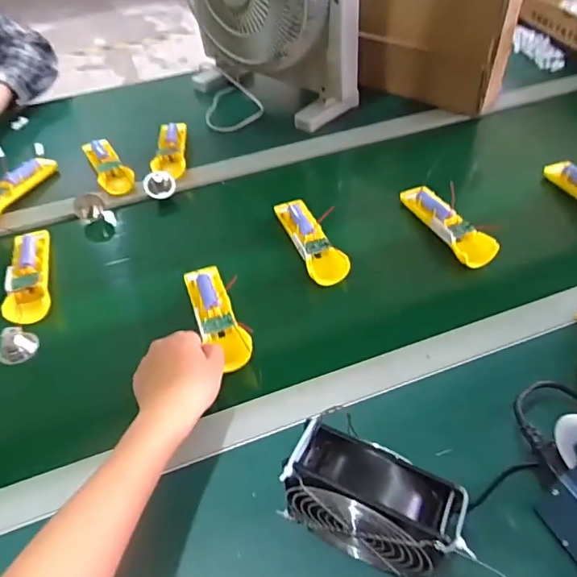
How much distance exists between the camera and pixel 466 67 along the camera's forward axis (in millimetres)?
797

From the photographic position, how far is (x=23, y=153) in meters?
0.859

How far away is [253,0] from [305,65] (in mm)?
136

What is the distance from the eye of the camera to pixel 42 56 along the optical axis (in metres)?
0.985

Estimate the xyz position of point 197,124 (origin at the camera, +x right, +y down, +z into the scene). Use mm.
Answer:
(-168, -303, 907)

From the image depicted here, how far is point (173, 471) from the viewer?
46.1cm

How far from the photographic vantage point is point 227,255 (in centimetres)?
89.2

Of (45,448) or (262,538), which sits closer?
(262,538)

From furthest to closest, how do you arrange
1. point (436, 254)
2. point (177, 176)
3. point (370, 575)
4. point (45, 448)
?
point (45, 448)
point (177, 176)
point (436, 254)
point (370, 575)

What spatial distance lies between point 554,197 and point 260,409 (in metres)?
0.557

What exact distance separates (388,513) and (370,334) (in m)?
0.479

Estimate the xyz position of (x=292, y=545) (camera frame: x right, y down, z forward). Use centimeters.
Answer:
(0.3, 21.8, 41.7)

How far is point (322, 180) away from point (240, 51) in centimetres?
27.9

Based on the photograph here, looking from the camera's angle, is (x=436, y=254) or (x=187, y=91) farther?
(x=187, y=91)

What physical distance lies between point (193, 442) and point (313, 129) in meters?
0.583

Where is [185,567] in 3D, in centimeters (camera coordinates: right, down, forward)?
(-8.5, 23.0, 40.3)

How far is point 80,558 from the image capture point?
0.321 m

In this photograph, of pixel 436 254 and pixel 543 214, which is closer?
pixel 436 254

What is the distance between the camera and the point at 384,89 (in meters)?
0.925

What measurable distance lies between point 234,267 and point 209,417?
0.430 meters

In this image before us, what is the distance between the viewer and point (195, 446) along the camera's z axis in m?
0.475

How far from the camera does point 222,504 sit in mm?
439

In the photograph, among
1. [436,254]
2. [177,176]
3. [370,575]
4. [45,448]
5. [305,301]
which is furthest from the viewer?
[45,448]
